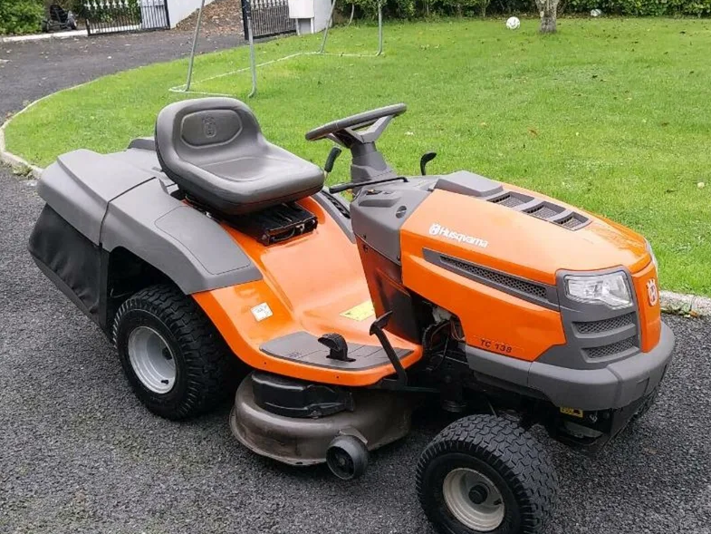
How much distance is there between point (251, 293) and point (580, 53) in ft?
34.8

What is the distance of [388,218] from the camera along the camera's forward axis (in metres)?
2.88

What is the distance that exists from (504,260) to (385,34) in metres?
14.7

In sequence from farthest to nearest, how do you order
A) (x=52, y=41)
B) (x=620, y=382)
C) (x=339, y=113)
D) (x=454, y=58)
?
(x=52, y=41) → (x=454, y=58) → (x=339, y=113) → (x=620, y=382)

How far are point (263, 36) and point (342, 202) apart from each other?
1396cm

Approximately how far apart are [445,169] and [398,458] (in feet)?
12.8

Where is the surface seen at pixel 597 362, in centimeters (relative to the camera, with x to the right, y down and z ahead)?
(74, 29, 249)

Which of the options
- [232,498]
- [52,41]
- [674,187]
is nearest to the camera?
[232,498]

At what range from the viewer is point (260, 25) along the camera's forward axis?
705 inches

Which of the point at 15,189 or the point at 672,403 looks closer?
the point at 672,403

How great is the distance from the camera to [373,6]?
19.3 m

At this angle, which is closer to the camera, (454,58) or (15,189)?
(15,189)

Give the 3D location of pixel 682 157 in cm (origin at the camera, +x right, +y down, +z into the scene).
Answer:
(278, -93, 704)

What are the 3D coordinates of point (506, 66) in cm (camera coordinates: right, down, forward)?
(214, -282, 1182)

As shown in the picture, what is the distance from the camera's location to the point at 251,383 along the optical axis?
3.28 m

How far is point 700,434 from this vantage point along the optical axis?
3384mm

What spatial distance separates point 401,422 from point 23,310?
8.75 feet

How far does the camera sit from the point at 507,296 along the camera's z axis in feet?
8.45

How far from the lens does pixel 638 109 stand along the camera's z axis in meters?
8.91

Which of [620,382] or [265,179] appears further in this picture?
[265,179]

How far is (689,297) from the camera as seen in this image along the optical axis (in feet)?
14.7

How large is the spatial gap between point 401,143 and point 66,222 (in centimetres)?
434

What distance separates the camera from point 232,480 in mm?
3142
